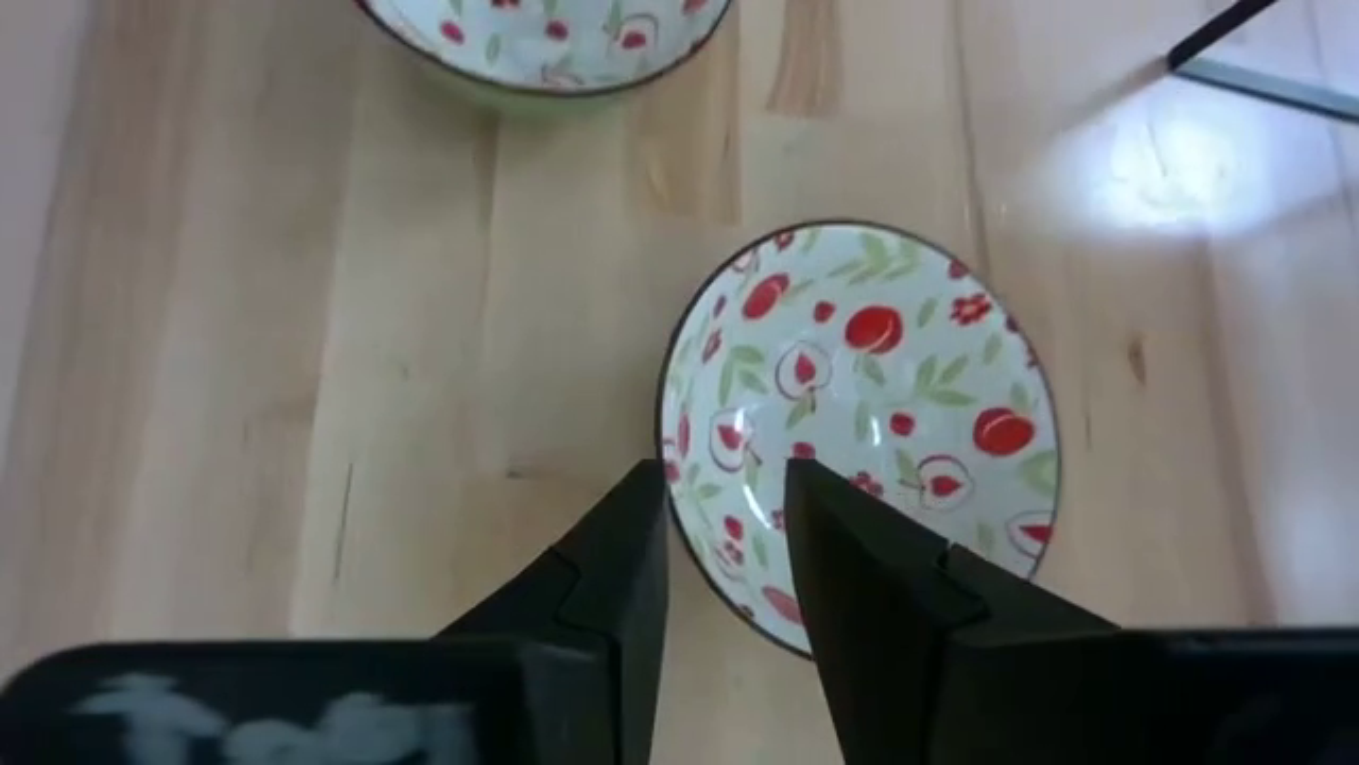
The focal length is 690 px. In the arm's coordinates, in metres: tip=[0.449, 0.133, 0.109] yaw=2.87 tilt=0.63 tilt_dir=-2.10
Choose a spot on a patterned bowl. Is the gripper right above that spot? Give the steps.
Patterned bowl: pixel (852, 362)
Spot straight below the gripper: (643, 526)
Offset right in the image ≈ 0.068 m
Offset up in the image ≈ 0.053 m
Image right, in the arm's axes = (cos(yaw), sin(yaw)) = (cos(2.87), sin(2.87)) = (-0.963, 0.268)
Image up, in the arm's axes = (-sin(yaw), cos(yaw)) = (-0.268, -0.963)
Move = offset right × image right + offset up × image up = 0.068 × (-0.963, 0.268) + 0.053 × (-0.268, -0.963) = (-0.080, -0.033) m
Target = tip + move = (0.449, 0.133) + (-0.080, -0.033) = (0.369, 0.100) m
Length of the move = √((-0.080)² + (-0.033)²) = 0.087 m
Lined up (within 0.02 m)? 0.087 ≥ 0.02, so no
